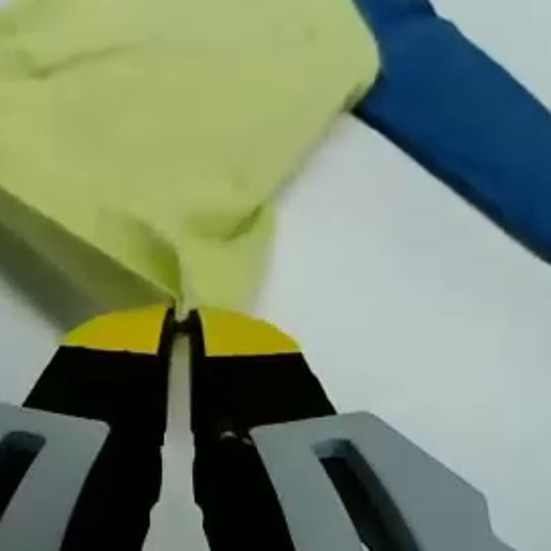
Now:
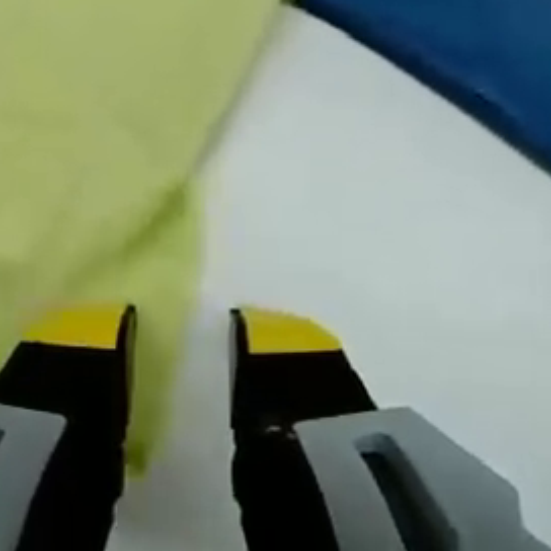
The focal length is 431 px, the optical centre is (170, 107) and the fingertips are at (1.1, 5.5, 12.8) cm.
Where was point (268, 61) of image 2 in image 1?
[325, 152]
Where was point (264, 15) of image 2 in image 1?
[326, 119]
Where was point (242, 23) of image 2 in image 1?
[308, 122]
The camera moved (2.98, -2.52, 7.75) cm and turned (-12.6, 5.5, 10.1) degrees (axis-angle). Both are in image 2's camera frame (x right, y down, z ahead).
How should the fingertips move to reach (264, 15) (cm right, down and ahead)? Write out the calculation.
Match in image 1: (326, 119)
Lens distortion: too large to triangulate
Estimated depth ≈ 17.5 cm
Right of the camera ≈ 3.9 cm
Down from the camera ≈ -3.9 cm
From the fingertips = (right, down, depth) - fingertips = (3.9, -3.9, 17.5) - (1.1, 5.5, 12.8) = (2.8, -9.4, 4.7) cm
Is that point where the fingertips would close? no
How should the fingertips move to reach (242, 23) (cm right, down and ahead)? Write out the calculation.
Match in image 1: (308, 122)
Lens distortion: too large to triangulate
Estimated depth ≈ 17.6 cm
Right of the camera = (x - centre x) · depth / focal length = (242 - 170) · 17.6 / 431 = 2.9 cm
Down from the camera = (y - centre y) · depth / focal length = (23 - 107) · 17.6 / 431 = -3.4 cm
From the fingertips = (right, down, depth) - fingertips = (2.9, -3.4, 17.6) - (1.1, 5.5, 12.8) = (1.8, -8.9, 4.8) cm
Is that point where the fingertips would close? no
